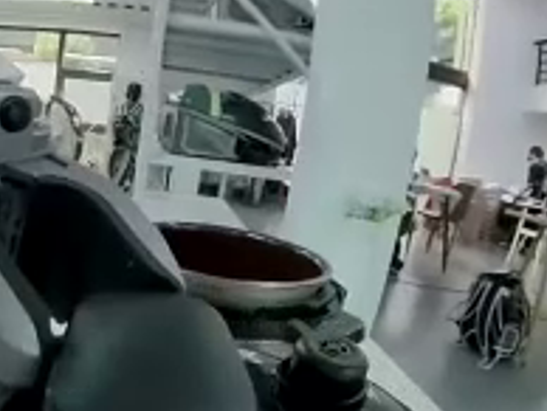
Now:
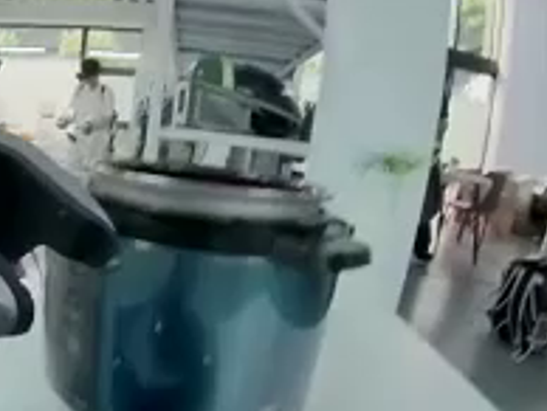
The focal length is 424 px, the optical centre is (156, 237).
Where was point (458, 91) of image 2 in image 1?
[429, 104]
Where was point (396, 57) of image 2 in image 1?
[377, 96]
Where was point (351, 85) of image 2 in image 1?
[333, 123]
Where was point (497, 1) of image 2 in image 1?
[469, 14]
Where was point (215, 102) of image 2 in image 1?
[202, 129]
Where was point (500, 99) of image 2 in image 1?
[470, 110]
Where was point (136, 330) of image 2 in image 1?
moved
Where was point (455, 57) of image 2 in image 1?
[429, 75]
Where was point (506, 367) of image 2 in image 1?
[473, 373]
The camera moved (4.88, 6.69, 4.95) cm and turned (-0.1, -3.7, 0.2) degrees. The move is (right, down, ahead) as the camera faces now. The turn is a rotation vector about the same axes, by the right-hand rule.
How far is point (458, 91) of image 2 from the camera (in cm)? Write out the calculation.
In image 1: (429, 104)
Lens distortion: too large to triangulate
Depth: about 536.3 cm
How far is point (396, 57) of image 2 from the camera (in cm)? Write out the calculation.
In image 1: (377, 96)
Lens distortion: too large to triangulate
Depth: about 86.0 cm
